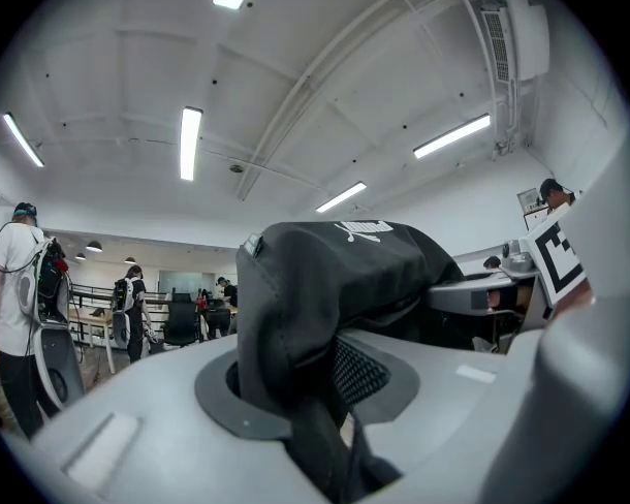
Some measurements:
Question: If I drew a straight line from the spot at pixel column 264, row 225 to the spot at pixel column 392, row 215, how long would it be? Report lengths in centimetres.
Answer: Around 331 centimetres.

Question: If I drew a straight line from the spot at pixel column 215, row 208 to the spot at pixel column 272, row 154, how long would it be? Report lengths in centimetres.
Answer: Around 188 centimetres.

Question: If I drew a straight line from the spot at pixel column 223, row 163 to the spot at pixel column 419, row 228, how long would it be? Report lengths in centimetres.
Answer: Around 443 centimetres.

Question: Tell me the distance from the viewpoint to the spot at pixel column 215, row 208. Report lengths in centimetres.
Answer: Around 311 centimetres.

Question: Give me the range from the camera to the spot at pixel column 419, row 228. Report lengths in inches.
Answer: Around 126 inches.

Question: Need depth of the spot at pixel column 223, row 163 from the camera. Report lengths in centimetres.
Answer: Around 255 centimetres.

